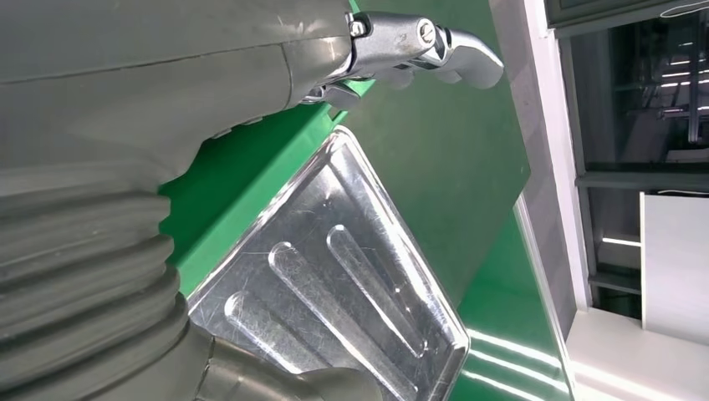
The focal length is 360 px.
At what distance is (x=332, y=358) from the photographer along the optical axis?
27.2 centimetres

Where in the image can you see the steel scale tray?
(335, 283)
